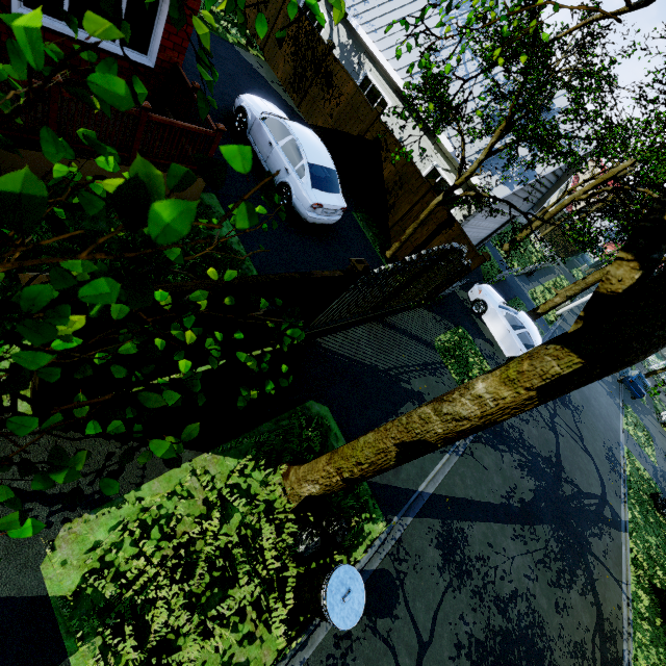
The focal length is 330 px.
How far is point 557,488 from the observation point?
11.2 meters

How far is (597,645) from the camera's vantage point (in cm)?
835

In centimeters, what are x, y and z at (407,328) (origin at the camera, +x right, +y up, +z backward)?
(231, 15, -1036)

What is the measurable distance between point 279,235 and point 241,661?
7936 millimetres

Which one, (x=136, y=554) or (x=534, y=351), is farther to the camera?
(x=136, y=554)

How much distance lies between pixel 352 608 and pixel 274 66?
18.0m

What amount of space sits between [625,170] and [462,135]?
711 inches

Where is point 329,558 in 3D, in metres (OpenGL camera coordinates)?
(-0.06, -3.64, -5.38)

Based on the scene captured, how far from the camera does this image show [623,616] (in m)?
9.78

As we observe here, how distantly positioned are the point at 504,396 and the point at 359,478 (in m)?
2.28

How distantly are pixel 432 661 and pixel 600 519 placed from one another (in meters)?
10.4

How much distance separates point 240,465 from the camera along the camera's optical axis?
17.0ft

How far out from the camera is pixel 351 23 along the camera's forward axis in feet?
42.7

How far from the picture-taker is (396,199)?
11.8 m

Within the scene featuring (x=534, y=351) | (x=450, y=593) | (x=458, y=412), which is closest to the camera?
(x=534, y=351)

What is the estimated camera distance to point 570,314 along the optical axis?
28.4 meters

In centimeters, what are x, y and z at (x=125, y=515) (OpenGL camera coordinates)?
(-252, -222, -404)

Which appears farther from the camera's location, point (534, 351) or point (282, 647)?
point (282, 647)

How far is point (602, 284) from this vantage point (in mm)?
2588

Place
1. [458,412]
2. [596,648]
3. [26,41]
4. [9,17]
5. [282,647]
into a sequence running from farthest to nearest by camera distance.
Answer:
[596,648], [282,647], [458,412], [9,17], [26,41]

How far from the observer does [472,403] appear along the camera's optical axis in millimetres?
3188

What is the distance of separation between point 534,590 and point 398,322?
7420mm

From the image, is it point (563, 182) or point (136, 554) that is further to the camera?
point (563, 182)
